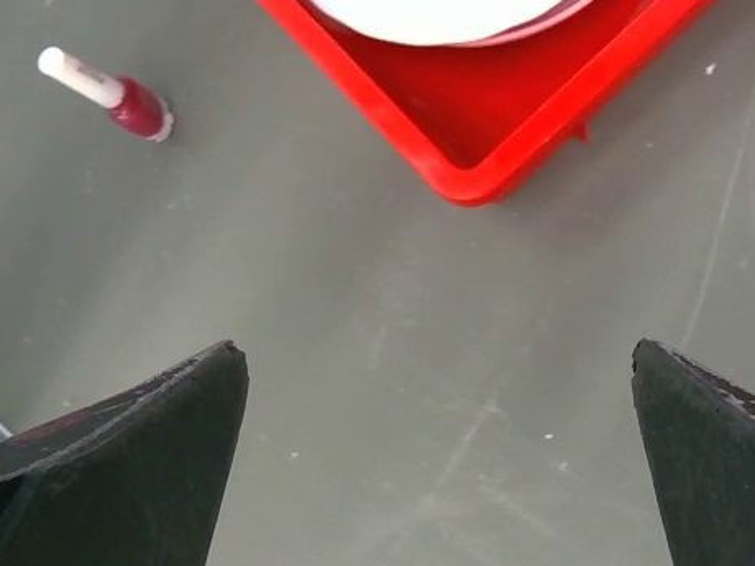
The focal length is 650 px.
Input: Along the approach direction, how far is the white cap near (97, 86) past the fingertips? [mm] Roughly is fine.
Output: 225
Input: Along the approach direction, how far is the red tray near (476, 115) past the fingertips? [mm] Roughly is fine.
Output: 217
Input: How far is the red tray near (476, 115) laterally from where the fingertips are? [mm] Roughly is fine.
Output: 16 right
Input: The white cap near (97, 86), left or right of the fingertips, and how much? [mm] Roughly is fine.
Output: 194 left
